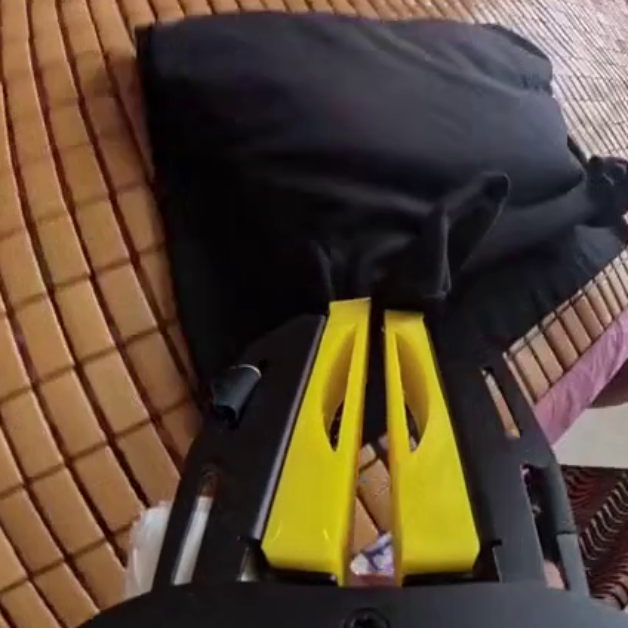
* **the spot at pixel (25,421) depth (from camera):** 18 cm
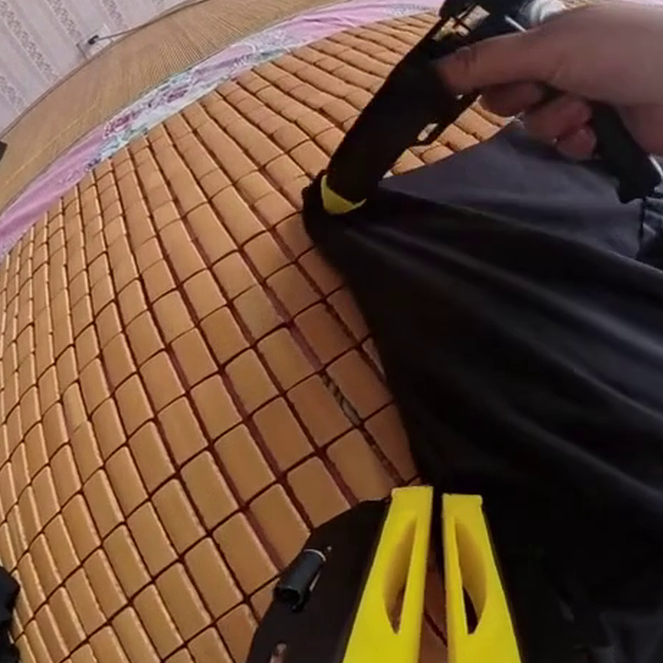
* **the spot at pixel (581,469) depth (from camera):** 14 cm
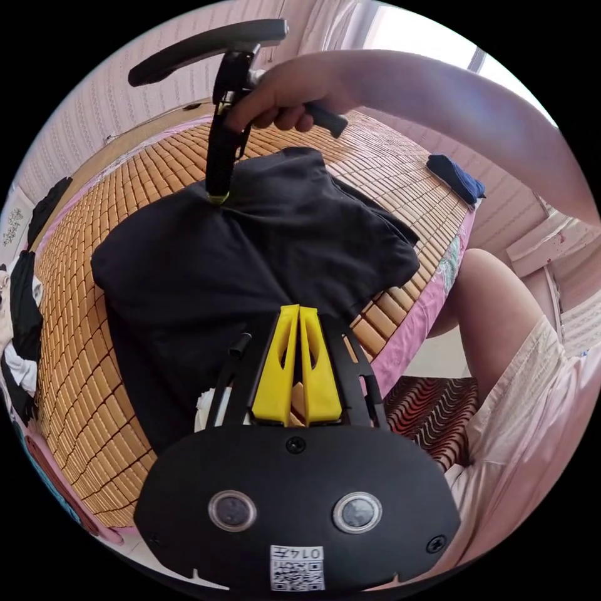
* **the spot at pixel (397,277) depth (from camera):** 20 cm
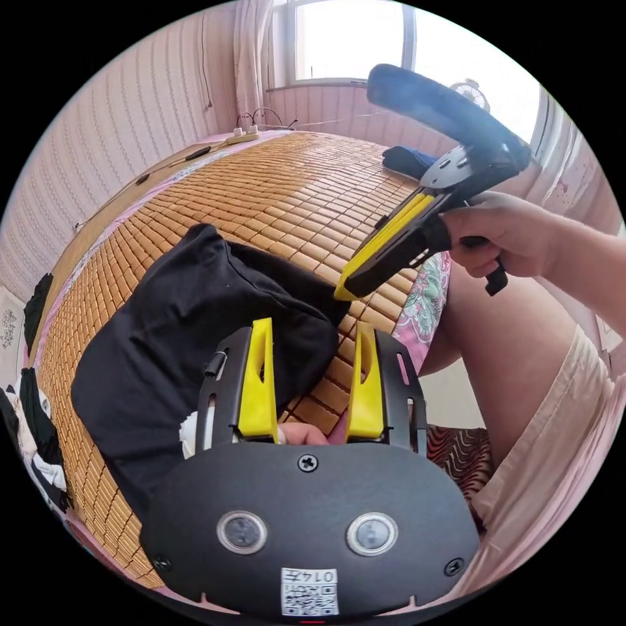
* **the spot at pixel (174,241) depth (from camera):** 28 cm
